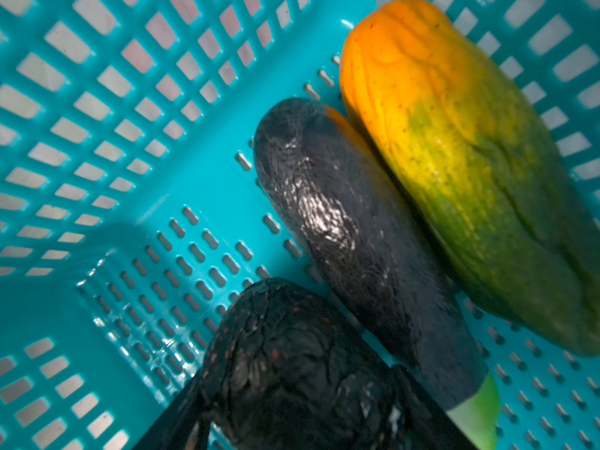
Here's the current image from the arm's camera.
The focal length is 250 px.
[request] Identify whichever of the point at [279, 416] and the point at [329, 275] lies farther from the camera.
[reply] the point at [329, 275]
[request] Identify whichever of the point at [302, 29] and the point at [398, 161] lies farther from the camera.
[reply] the point at [302, 29]
[request] How far into the scene is the point at [344, 298], counting from the camera? Spell it out.
[reply] nine centimetres
[request] Does the point at [554, 154] fall at a range of less than 13 centimetres from the camera? Reply YES or NO.
[reply] YES
[request] Camera distance of the point at [353, 33]? Spell it out.
[reply] nine centimetres
[request] Distance between the point at [329, 275] and the point at [554, 154] please
Spell it out.
[reply] seven centimetres
[request] Say how far the point at [353, 33] is from the point at [279, 416]. Spell it out.
[reply] eleven centimetres
